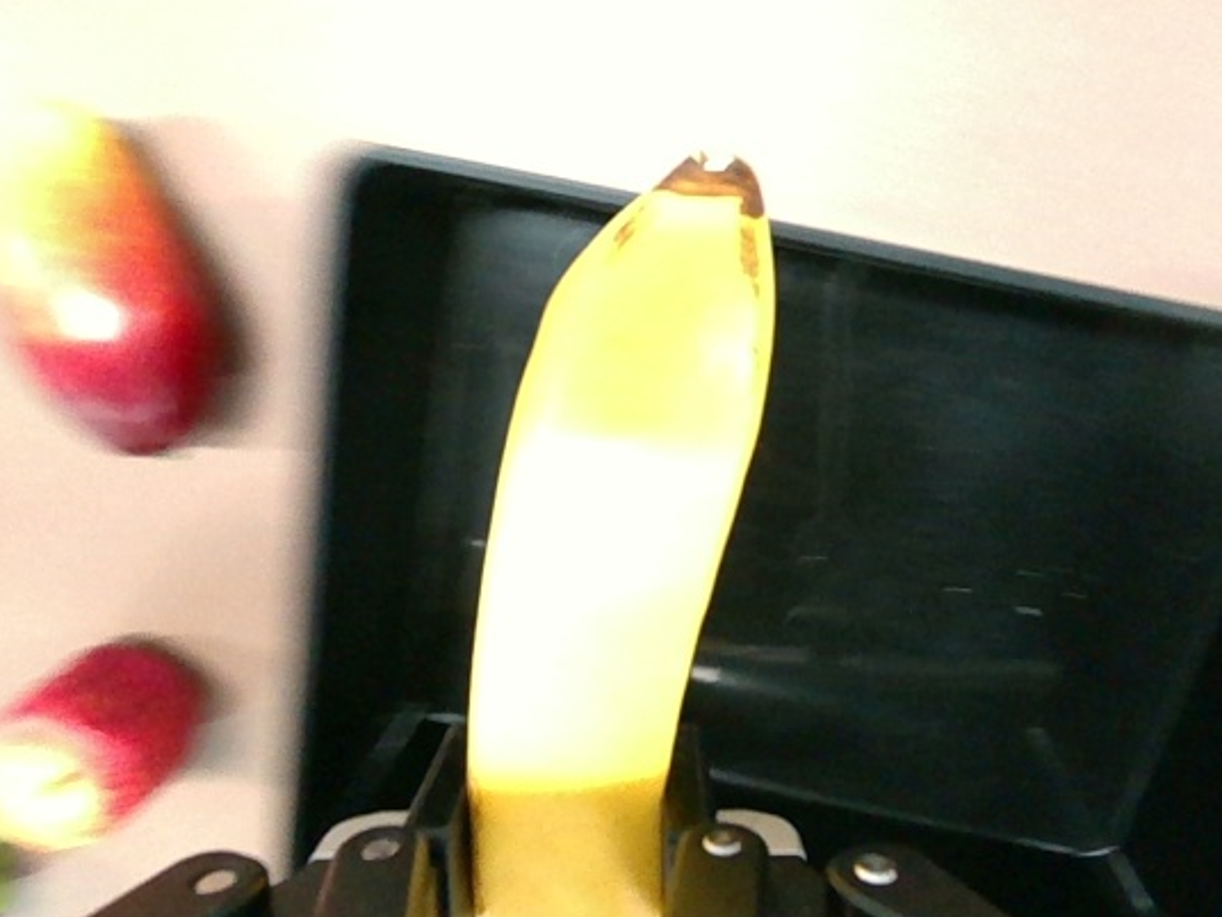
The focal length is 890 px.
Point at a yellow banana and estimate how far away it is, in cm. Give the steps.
Location: (625, 521)
Endpoints: (486, 543), (712, 588)
Span in pixels = sqrt((712 - 486)^2 + (588 - 543)^2) = 230 px
True span: about 3.2 cm
Depth = focal length * true span / span in pixels = 890 * 3.2 / 230 = 12.4 cm
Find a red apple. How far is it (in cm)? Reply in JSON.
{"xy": [87, 731], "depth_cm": 33.2}
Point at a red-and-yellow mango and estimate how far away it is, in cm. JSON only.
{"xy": [101, 297], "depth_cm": 28.6}
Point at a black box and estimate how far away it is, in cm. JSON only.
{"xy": [990, 571], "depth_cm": 33.6}
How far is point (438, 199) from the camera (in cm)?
30.2
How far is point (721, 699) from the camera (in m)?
0.363
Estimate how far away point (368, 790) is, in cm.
33.0
